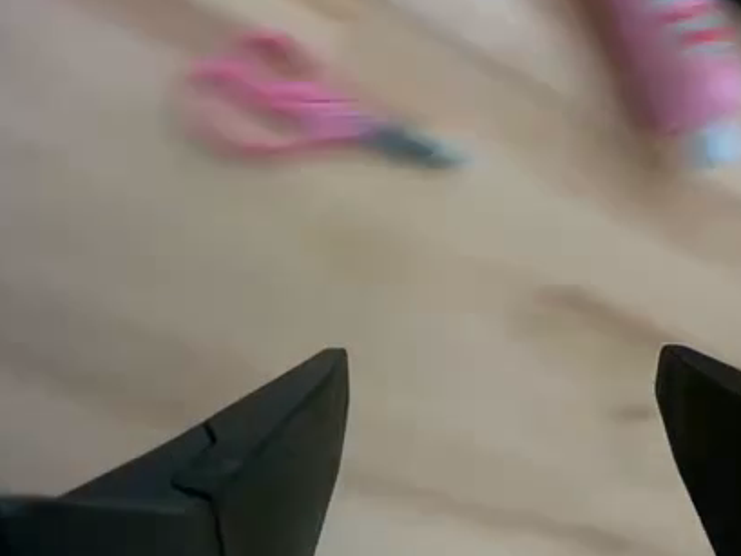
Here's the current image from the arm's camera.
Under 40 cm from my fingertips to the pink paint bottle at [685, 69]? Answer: Yep.
